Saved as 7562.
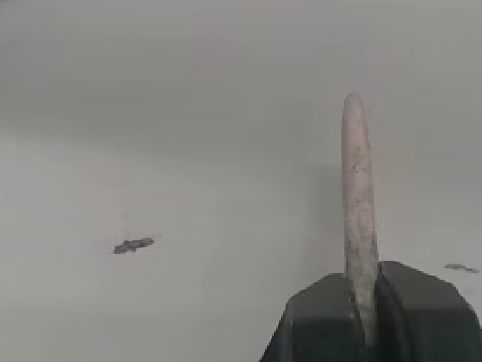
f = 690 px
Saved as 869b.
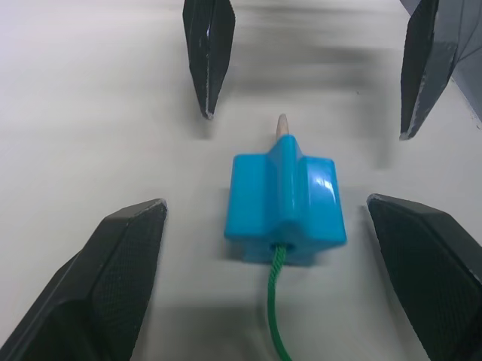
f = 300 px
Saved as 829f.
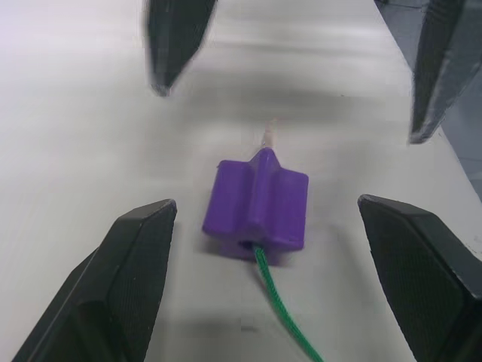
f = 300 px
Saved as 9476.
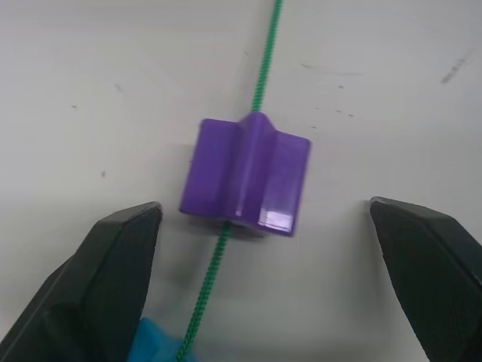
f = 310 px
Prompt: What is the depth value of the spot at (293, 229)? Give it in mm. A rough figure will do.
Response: 85 millimeters

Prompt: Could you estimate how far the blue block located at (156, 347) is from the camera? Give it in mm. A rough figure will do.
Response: 78 millimeters

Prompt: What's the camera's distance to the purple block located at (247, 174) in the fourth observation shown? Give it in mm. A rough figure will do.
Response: 81 millimeters

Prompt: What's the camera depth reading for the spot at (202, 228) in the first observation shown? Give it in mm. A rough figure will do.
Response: 125 millimeters

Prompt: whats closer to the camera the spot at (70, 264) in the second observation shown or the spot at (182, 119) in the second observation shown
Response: the spot at (70, 264) in the second observation shown

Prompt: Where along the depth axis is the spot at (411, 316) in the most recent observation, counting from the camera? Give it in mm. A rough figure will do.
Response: 78 millimeters

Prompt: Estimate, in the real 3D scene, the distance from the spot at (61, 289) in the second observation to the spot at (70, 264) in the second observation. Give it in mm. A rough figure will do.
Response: 11 millimeters

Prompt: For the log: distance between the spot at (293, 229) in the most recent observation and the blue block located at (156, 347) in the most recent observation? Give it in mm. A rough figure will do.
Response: 47 millimeters

